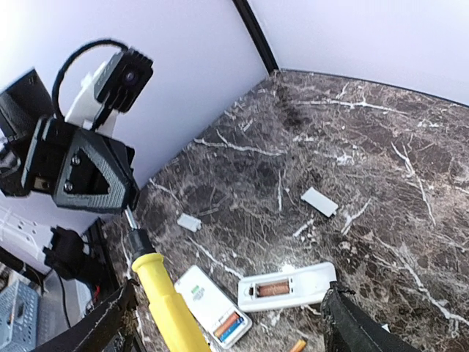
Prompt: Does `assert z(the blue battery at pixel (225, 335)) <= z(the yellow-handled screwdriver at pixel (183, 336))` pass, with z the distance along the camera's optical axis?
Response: No.

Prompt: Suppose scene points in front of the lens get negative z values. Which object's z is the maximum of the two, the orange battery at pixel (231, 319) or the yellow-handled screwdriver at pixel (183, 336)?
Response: The yellow-handled screwdriver.

